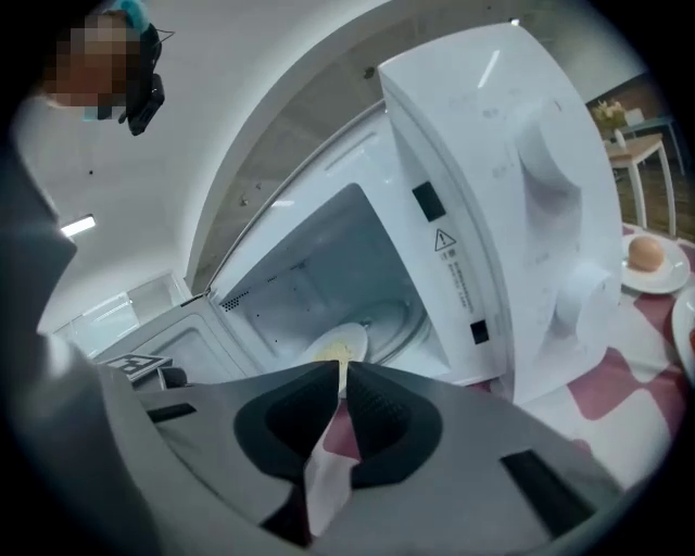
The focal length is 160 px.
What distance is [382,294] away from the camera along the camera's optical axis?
0.38 metres

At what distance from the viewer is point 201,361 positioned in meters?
0.18

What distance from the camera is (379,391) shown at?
7.1cm

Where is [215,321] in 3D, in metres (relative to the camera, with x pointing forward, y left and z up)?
(0.218, 0.205, -0.068)

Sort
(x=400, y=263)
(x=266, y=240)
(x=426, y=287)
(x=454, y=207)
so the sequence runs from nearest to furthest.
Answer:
(x=454, y=207)
(x=426, y=287)
(x=266, y=240)
(x=400, y=263)

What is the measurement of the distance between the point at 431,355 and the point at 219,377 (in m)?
0.29

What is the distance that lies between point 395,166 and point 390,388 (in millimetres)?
119

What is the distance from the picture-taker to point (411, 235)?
9.4 centimetres

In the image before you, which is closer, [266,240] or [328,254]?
[266,240]

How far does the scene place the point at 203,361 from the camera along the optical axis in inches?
7.29

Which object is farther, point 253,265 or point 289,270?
point 289,270

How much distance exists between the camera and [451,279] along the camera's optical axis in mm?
94

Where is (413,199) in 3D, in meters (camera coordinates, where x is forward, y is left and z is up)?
(0.086, -0.040, 0.047)

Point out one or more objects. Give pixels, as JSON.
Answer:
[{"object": "plate", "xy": [336, 346]}, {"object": "saucer", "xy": [647, 254]}]

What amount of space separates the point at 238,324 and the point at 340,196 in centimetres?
25.8

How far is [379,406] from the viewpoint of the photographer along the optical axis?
0.07 metres

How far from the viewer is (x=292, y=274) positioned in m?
0.40

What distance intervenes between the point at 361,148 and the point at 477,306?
126 millimetres
